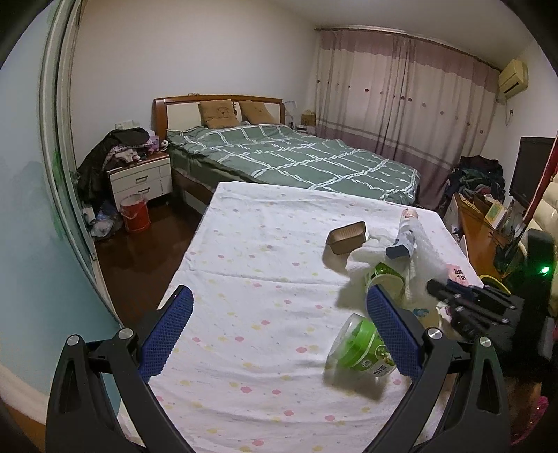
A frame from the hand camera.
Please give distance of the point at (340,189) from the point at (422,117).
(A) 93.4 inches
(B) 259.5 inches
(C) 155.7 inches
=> A
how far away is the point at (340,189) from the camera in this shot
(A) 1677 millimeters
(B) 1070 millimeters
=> B
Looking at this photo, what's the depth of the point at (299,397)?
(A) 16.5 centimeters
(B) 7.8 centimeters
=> A
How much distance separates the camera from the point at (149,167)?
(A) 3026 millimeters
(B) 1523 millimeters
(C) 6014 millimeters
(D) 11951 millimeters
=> B
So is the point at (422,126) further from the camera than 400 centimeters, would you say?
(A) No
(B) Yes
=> A
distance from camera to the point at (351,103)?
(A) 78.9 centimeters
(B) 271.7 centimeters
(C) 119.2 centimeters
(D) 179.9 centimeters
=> B
